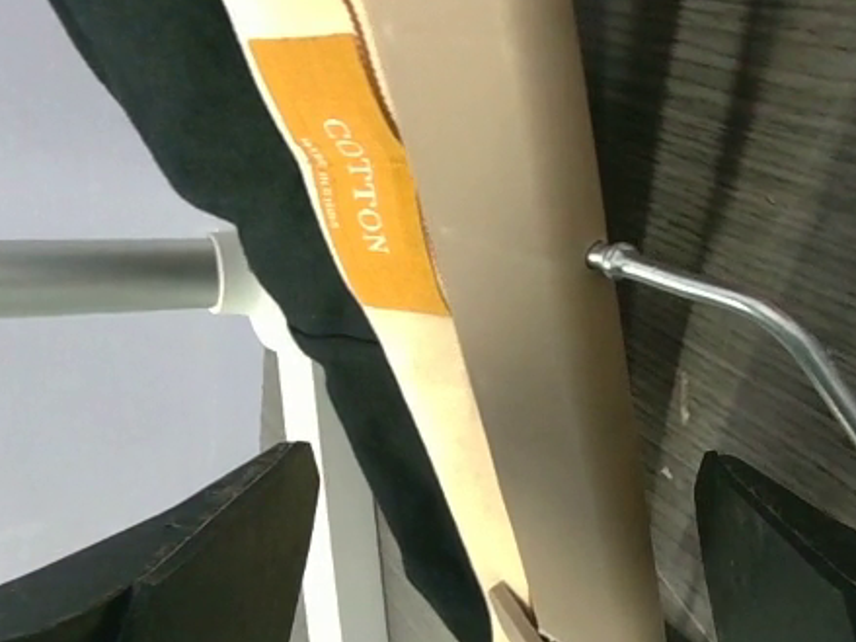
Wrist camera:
Query: how far ahead along the gripper direction is the black cotton underwear @ (195,71)
Give it in mm. Roughly is fine.
Result: Approximately 53 millimetres
Query: Should the TCP slide left or right to align with the black cotton underwear @ (195,71)?
Result: Left
